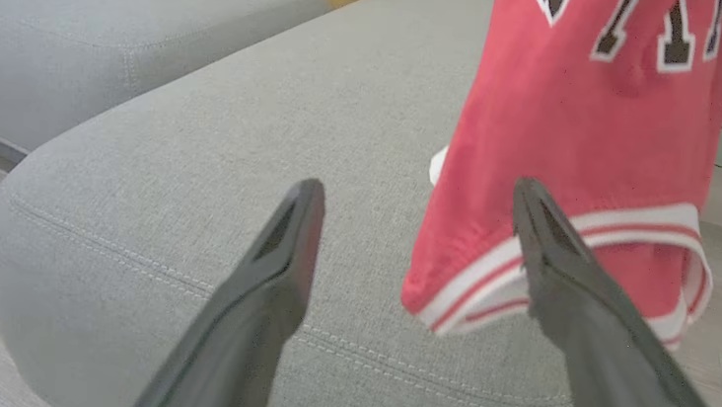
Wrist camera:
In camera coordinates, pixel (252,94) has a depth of 53.3 centimeters.
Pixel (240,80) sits 56.4 centimeters from the camera.
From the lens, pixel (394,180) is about 42.1 centimeters away.
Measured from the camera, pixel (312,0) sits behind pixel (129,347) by 60.8 centimeters.
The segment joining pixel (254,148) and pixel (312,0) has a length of 67.2 centimeters.
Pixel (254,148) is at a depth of 45.1 centimeters.
